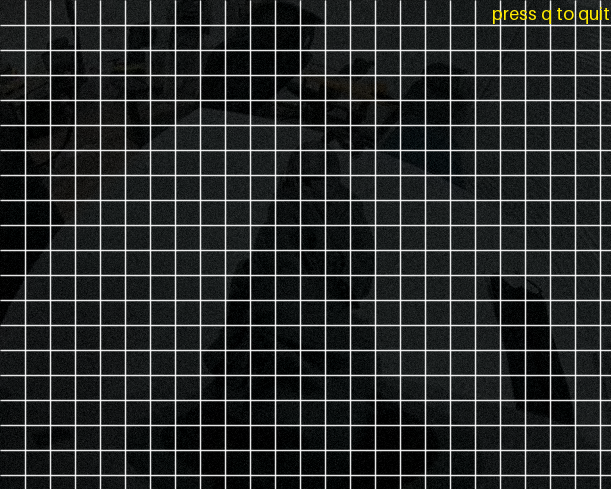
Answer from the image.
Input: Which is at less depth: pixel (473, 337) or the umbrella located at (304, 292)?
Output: umbrella located at (304, 292)
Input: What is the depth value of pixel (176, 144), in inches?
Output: 11.2
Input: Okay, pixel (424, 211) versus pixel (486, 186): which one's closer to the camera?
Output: pixel (424, 211)
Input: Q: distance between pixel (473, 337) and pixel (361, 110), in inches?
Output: 68.9
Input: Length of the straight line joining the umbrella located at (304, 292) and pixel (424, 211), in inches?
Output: 12.7
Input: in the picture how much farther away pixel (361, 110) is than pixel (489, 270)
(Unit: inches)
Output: 48.4
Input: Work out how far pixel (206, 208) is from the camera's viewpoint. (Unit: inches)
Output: 8.3
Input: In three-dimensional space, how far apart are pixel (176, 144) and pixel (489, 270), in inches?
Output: 20.2
